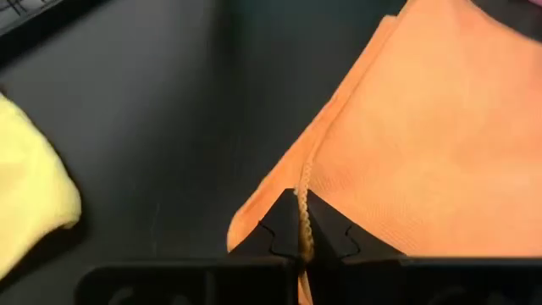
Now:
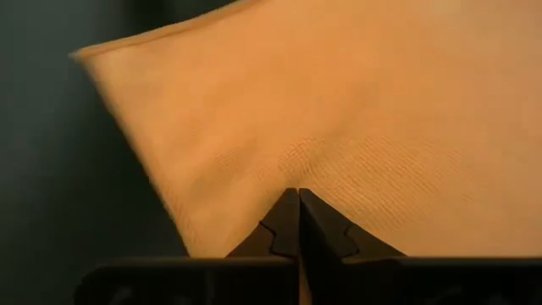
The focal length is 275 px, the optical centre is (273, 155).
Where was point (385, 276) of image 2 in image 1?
on the gripper
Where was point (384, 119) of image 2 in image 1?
[381, 178]
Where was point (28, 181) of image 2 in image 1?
[148, 176]
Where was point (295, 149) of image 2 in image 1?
[314, 187]
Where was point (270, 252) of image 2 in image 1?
on the gripper
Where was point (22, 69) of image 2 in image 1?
[150, 102]
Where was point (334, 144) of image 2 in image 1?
[341, 189]
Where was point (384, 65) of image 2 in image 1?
[390, 140]
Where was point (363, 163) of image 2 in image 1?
[359, 205]
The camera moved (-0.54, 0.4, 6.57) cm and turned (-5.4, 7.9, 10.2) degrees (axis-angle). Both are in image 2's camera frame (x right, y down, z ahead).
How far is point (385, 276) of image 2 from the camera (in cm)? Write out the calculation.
Same point in image 1: it moves with the camera, so can't triangulate
Depth by eye ~ 4.0 cm
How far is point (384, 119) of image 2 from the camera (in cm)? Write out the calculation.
Same point in image 1: (381, 178)
Lens distortion: small
Corrected for the turn = (381, 178) rotated by (5.4, -7.9, -10.2) degrees = (339, 136)
Disparity in x = 339 - 384 = -45 px
Pixels from centre = 339 - 273 = 66 px
Depth = (focal length * move right - pixels from centre * move ahead) / disparity = (275 * (-0.54) - 66 * 6.57) / (-45) = (-148.5 - 433.62) / (-45) = -582.12 / (-45) = 12.9 cm
